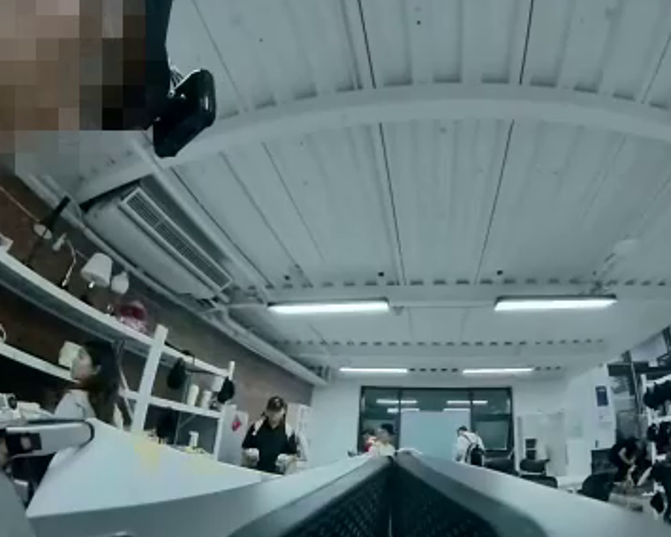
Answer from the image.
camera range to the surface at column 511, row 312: 3.04 m
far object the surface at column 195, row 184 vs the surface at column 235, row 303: the surface at column 235, row 303
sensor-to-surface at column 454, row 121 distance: 1.43 m
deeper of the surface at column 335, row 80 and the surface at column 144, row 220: the surface at column 144, row 220
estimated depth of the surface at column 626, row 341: 3.00 m
